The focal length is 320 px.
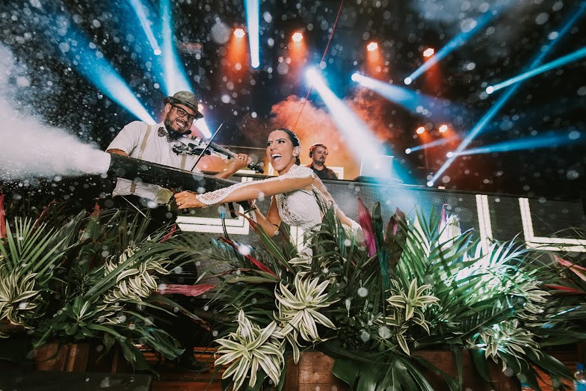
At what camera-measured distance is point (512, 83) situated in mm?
5191

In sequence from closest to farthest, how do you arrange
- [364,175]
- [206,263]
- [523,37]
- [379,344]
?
[379,344] < [206,263] < [364,175] < [523,37]

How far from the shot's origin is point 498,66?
17.5ft

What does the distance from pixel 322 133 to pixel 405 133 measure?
2162mm

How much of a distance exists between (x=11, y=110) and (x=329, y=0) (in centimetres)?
514

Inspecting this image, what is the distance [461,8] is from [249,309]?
6.21 meters

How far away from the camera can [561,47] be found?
4305 mm

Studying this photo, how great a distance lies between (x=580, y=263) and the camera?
97 centimetres

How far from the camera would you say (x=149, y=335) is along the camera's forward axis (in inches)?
31.5

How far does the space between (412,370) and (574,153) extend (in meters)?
5.32

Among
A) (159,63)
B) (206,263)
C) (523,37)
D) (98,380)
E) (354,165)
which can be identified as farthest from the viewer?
(354,165)

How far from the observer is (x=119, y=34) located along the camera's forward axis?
15.0 feet

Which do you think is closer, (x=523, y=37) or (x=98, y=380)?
(x=98, y=380)

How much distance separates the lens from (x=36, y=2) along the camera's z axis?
11.5 feet

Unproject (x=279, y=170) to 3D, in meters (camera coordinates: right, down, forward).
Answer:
(-0.08, -0.15, 1.89)

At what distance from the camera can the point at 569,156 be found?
14.6 ft

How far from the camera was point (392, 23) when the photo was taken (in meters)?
6.13

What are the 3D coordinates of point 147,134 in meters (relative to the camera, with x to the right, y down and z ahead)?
(-1.02, -0.43, 2.23)

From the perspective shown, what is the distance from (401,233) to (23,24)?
448cm

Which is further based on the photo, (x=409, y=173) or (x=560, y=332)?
(x=409, y=173)

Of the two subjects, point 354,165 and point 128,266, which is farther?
point 354,165

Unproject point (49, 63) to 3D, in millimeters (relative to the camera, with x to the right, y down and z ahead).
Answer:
(-2760, -1499, 3602)

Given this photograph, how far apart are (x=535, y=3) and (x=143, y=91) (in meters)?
6.07
